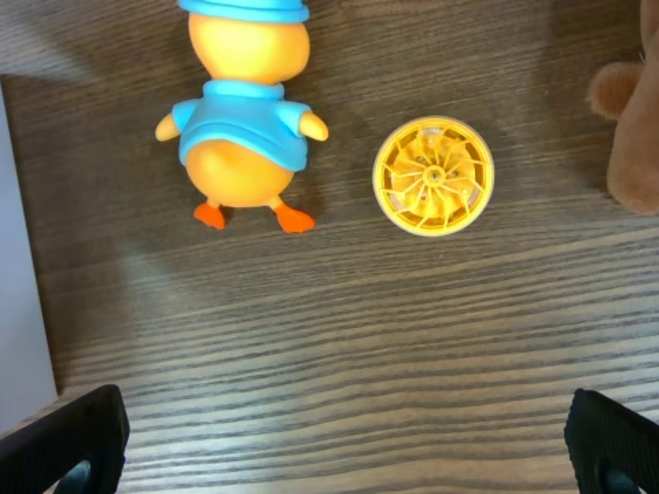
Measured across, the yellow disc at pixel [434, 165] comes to 5.1 centimetres.
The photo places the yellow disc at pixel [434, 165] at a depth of 19.0 centimetres.
